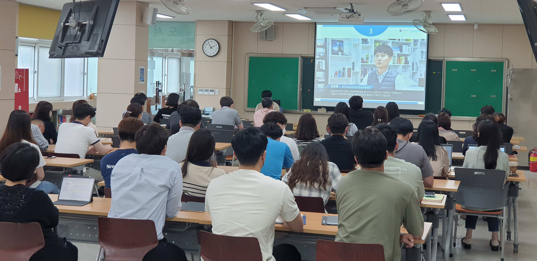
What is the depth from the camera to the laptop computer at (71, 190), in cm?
310.0
